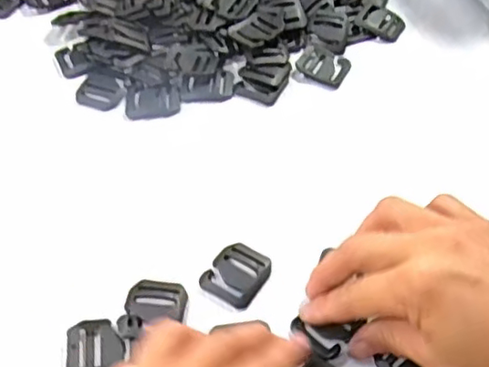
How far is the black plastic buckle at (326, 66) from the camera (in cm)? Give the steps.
Endpoints: (300, 55), (346, 76)
Physical size ≈ 3.6 cm
Apparent size = sqrt((346 - 300)^2 + (76 - 55)^2) = 51 px
Focal length ≈ 600 px
Depth = focal length * physical size / apparent size = 600 * 3.6 / 51 = 42.4 cm
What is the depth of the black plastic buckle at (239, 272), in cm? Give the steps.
Endpoints: (251, 248), (221, 300)
Physical size ≈ 3.3 cm
Apparent size = sqrt((251 - 221)^2 + (300 - 248)^2) = 60 px
Depth = focal length * physical size / apparent size = 600 * 3.3 / 60 = 33.0 cm
